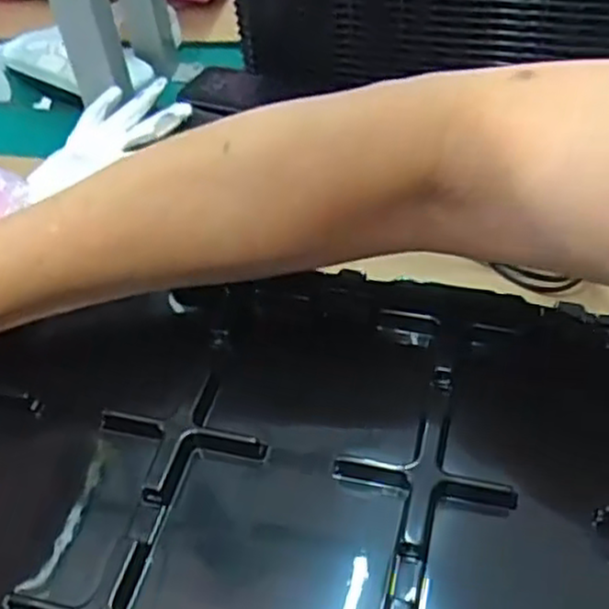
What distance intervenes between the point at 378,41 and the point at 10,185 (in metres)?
0.299

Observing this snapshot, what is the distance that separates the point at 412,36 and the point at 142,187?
1.107 feet

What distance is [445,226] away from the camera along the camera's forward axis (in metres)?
0.304

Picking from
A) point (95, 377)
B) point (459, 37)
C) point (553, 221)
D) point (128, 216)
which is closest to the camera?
point (553, 221)

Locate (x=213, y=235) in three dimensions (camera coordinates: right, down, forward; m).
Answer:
(-0.036, -0.027, 0.304)

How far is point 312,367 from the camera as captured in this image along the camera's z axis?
39.8 cm

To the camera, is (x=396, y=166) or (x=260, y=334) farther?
(x=260, y=334)

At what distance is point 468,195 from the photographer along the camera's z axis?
0.922 ft

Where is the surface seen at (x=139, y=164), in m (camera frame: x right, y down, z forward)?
(-0.067, -0.057, 0.310)

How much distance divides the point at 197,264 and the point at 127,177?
45 mm

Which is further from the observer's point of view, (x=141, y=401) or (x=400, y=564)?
(x=141, y=401)

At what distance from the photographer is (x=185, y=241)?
0.304 metres

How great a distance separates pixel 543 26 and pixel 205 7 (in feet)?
1.248

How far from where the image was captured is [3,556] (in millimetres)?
369

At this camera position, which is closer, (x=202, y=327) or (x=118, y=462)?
(x=118, y=462)

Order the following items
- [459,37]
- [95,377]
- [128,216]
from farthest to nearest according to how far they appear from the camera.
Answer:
[459,37], [95,377], [128,216]

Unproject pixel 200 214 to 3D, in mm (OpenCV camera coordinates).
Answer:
(-41, -35, 298)

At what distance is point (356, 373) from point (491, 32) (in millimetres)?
296

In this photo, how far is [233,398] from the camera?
40.8 cm

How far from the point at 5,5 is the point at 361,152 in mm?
672

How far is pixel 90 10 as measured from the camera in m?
0.533

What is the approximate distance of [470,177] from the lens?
0.899 feet

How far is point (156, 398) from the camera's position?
0.393m
